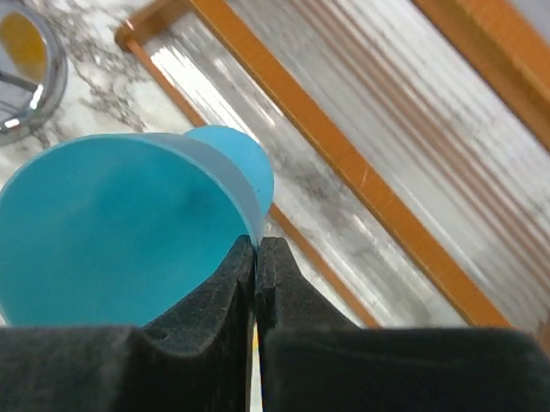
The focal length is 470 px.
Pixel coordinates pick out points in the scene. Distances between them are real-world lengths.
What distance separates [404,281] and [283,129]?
19.0 centimetres

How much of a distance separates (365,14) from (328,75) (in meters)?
0.080

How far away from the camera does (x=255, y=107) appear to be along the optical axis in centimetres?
46.6

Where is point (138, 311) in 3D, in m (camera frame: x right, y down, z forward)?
(-0.052, 0.040, 0.178)

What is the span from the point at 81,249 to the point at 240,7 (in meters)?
0.378

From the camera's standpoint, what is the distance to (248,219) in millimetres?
135

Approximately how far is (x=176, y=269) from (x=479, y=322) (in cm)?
20.0

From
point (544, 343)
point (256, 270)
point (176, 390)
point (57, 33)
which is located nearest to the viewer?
point (176, 390)

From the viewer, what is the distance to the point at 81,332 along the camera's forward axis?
0.035 meters

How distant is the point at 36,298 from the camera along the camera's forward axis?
154mm

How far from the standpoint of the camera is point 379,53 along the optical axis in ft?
1.571

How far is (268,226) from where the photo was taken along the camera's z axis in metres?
0.451

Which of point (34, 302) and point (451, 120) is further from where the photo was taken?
point (451, 120)

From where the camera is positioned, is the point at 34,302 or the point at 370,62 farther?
the point at 370,62

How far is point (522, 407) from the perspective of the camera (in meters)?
0.031

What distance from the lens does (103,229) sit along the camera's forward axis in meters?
0.179

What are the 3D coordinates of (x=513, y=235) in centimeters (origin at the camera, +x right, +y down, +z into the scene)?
(24.0, 2.9, 46.4)

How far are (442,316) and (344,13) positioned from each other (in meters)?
0.324

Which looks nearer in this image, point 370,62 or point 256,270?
point 256,270

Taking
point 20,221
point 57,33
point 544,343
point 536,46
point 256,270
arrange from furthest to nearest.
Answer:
point 57,33
point 544,343
point 536,46
point 20,221
point 256,270

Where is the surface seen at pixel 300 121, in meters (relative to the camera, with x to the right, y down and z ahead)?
(0.017, -0.055, 0.303)

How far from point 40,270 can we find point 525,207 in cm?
45.6

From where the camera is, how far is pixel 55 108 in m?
0.452
